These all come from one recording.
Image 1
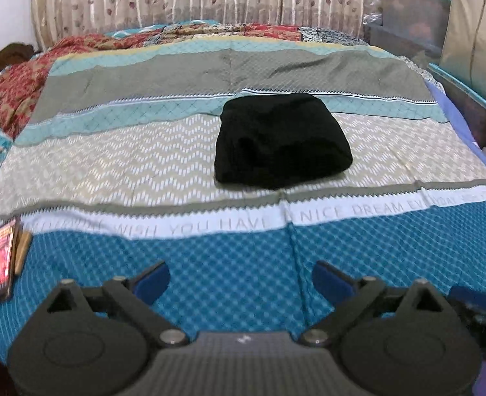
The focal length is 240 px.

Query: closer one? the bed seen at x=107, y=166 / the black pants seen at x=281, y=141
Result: black pants
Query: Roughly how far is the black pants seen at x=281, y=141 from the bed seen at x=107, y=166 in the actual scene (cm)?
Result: 29.7
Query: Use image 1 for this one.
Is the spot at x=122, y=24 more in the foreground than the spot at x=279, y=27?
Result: No.
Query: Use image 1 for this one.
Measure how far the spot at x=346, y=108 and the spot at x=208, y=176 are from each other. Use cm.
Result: 38.9
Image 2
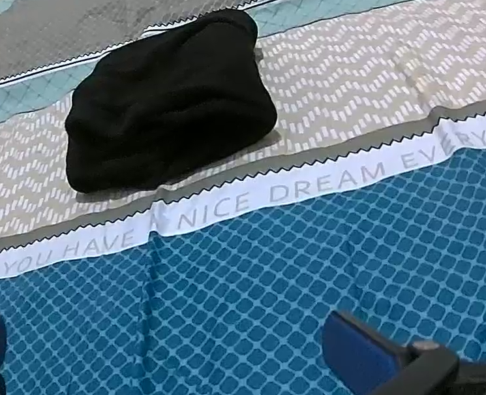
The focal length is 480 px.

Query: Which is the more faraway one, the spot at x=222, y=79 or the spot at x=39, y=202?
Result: spot at x=39, y=202
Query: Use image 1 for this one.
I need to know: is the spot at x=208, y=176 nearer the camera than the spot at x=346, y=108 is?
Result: Yes.
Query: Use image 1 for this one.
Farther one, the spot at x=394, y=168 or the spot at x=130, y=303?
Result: spot at x=394, y=168
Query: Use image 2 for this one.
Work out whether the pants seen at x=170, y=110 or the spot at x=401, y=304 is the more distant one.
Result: pants seen at x=170, y=110
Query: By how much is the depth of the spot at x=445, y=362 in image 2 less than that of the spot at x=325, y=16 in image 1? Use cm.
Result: 90.9
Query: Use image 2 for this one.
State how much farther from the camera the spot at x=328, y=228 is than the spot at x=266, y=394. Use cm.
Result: 8.0
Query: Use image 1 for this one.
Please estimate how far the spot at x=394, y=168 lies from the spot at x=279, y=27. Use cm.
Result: 73.0
